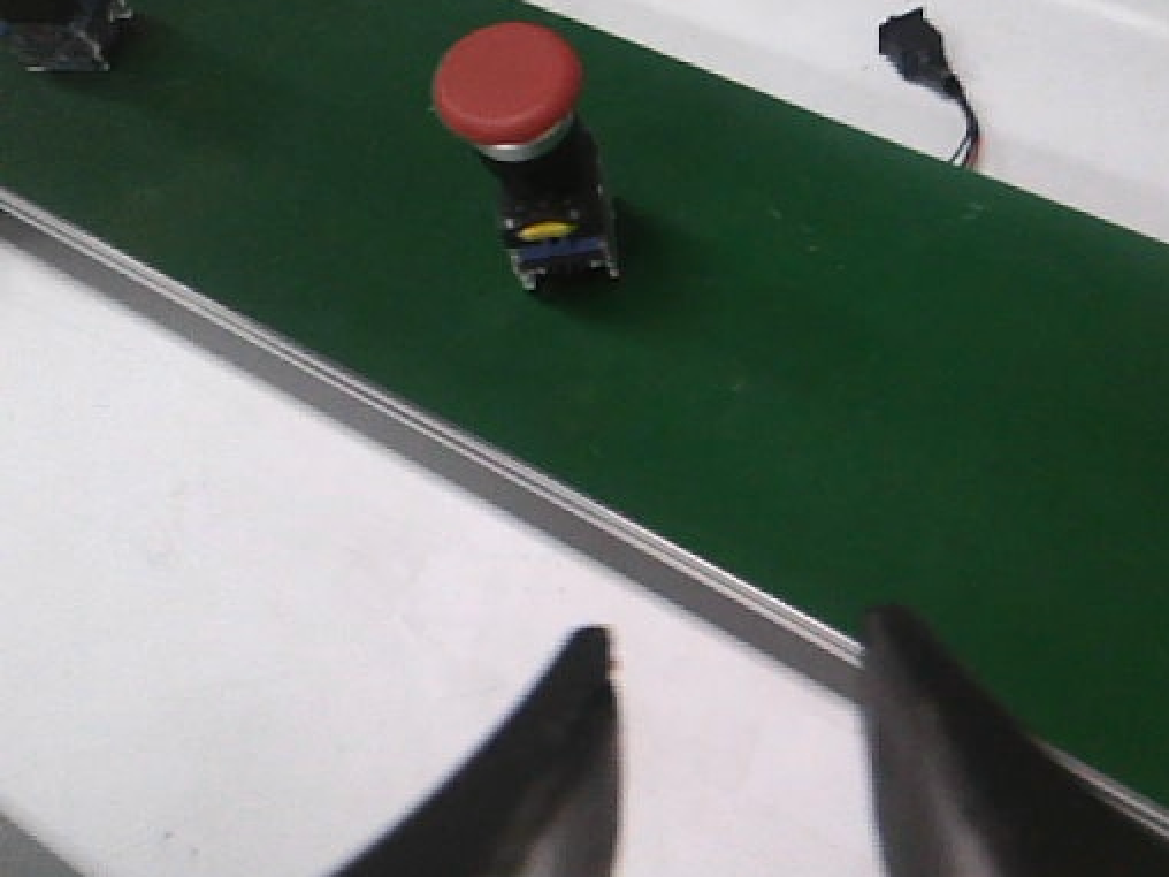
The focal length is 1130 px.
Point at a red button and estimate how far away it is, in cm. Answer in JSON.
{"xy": [509, 81], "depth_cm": 26.5}
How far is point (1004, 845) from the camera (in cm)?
7.2
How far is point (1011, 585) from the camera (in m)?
0.287
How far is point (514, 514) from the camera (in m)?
0.380
